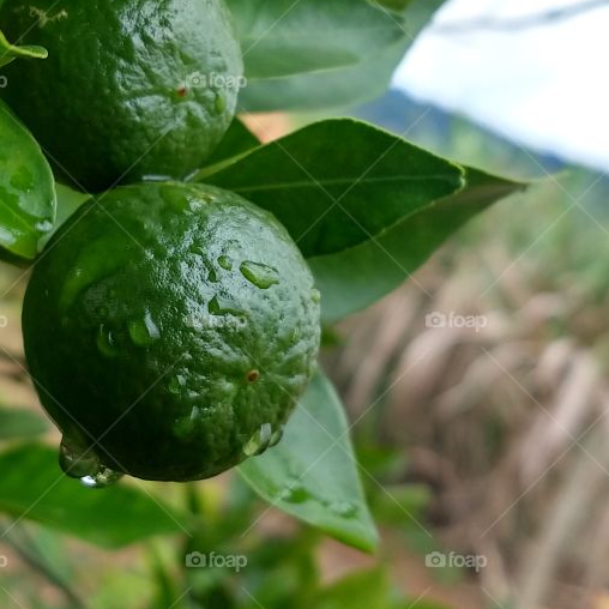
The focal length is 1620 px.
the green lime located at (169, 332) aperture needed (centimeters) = 4.8
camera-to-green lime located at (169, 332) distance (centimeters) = 26.2
